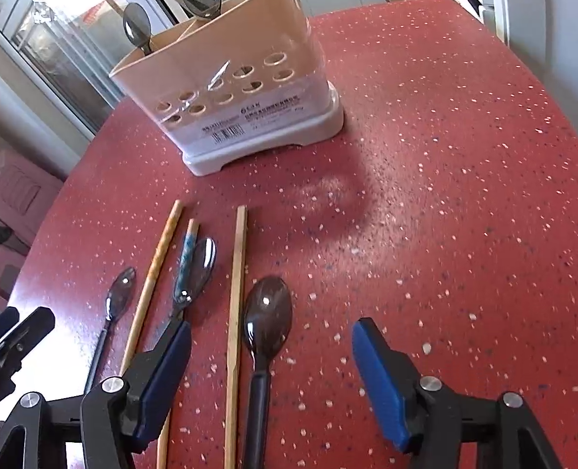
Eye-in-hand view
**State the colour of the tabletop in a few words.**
Dark red with pale speckles

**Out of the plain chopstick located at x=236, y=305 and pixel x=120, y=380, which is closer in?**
Pixel x=120, y=380 is closer.

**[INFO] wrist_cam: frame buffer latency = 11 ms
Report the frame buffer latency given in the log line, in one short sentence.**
The frame buffer latency is 11 ms.

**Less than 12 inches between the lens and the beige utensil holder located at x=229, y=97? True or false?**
True.

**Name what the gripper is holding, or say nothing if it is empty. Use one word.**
Nothing

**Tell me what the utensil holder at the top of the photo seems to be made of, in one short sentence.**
The utensil holder seems to be made of plastic.

